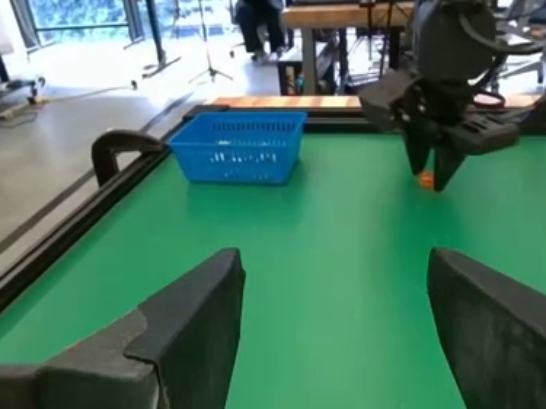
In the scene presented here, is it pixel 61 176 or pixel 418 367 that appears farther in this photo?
pixel 61 176

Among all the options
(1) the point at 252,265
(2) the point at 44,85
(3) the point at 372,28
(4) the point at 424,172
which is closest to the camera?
(1) the point at 252,265

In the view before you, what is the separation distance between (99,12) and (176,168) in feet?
14.877

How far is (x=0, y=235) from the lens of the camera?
210.4 cm

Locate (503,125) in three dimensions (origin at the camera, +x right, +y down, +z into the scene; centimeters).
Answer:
(21.0, -7.2, 41.8)

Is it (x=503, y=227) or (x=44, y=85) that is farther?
(x=44, y=85)

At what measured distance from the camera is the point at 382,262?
0.421 meters

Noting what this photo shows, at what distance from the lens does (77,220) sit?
51.2cm

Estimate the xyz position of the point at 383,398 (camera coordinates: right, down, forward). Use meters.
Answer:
(0.070, 0.122, 0.297)

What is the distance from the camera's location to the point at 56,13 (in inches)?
180.85

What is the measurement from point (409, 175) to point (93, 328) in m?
0.380

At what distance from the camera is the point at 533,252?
0.413m

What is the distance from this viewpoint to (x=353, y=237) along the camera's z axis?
1.511ft

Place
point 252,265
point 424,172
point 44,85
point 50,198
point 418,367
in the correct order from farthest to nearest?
point 44,85 → point 50,198 → point 424,172 → point 252,265 → point 418,367

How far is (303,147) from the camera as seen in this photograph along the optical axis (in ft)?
2.171

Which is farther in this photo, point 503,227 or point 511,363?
point 503,227

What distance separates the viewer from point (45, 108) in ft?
12.139

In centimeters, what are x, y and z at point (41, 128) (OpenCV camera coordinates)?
(-160.2, -52.7, 330.3)

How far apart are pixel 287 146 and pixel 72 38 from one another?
495.7cm

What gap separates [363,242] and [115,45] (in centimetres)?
481.2

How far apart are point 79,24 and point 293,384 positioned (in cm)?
506.1

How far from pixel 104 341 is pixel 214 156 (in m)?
0.509

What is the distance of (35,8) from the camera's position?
4589 mm
